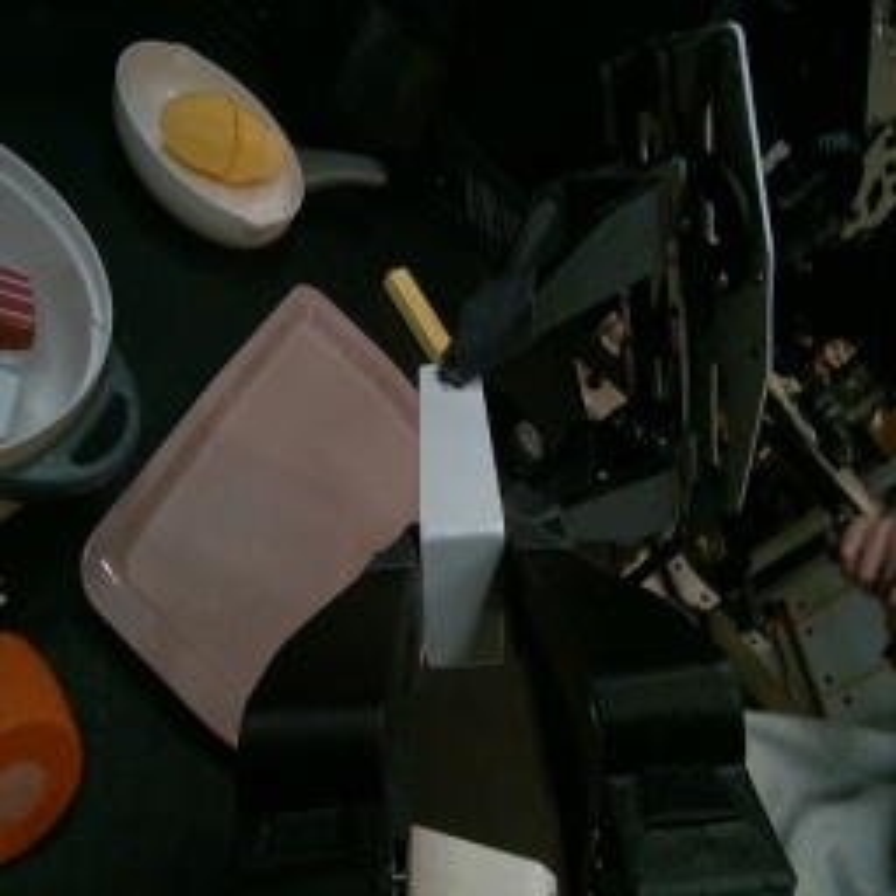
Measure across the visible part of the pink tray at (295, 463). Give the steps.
True size ≈ 22.1 cm
Opposite edges: (144, 660), (386, 361)
Apparent size = √((386 − 144)² + (660 − 361)²) = 385 px
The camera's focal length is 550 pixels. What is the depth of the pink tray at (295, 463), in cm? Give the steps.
Depth = focal length × true size ÷ apparent size = 550 × 22.1 ÷ 385 = 31.6 cm
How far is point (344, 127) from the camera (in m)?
0.490
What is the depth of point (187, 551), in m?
0.249
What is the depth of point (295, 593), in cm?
27.7
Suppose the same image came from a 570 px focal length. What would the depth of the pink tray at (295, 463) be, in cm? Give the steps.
Depth = focal length × true size ÷ apparent size = 570 × 22.1 ÷ 385 = 32.7 cm
